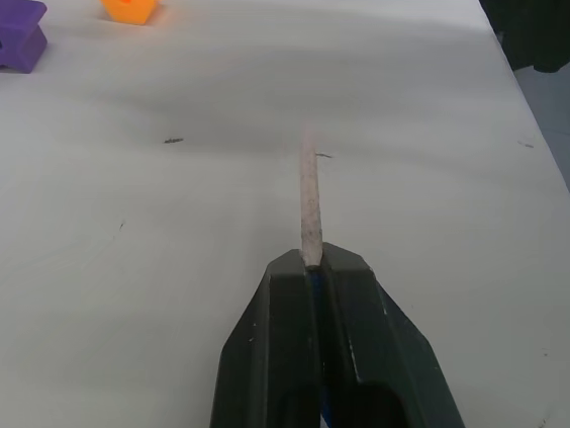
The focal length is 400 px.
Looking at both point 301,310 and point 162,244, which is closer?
point 301,310

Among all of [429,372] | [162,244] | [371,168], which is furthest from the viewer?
[371,168]

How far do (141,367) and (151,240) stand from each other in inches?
1.65

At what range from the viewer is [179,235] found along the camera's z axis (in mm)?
132

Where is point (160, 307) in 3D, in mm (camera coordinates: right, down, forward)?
(-36, 27, 114)

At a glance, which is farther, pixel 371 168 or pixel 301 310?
pixel 371 168

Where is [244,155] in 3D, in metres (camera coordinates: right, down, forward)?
(-0.016, -0.023, 0.160)

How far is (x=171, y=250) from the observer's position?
0.127m

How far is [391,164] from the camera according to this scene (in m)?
0.164

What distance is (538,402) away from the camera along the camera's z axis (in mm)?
108

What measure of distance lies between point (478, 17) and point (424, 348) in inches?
11.32

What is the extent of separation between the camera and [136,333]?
0.109 m

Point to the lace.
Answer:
(309,193)

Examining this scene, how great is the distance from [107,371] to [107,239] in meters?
0.044

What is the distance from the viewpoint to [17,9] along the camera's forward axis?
176 millimetres

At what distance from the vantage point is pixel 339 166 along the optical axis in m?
0.160

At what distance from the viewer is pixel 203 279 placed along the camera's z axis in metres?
0.121
